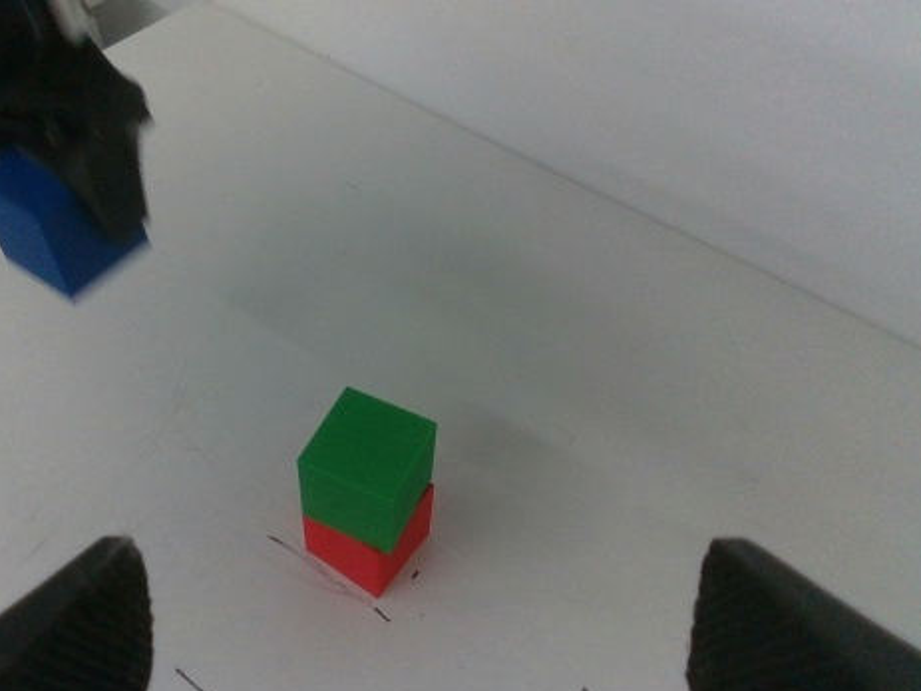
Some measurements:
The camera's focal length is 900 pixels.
Q1. gripper pushed 0.6 m where it points... still short of the blue cube @ [52, 241]?
1. Yes
2. No
A1. 2

Q2. Find the left/right offset of the blue cube @ [52, 241] relative to the tips of the gripper.
1. 0.14 m to the right
2. 0.14 m to the left
A2. 2

Q3. Lateral offset direction of the green cube @ [367, 457] relative to the TCP: left or right?
1. left
2. right
A3. 1

Q4. How far is the green cube @ [367, 457] in front of your fingers, counting only the gripper's forward direction?
1. 0.28 m
2. 0.16 m
A4. 1

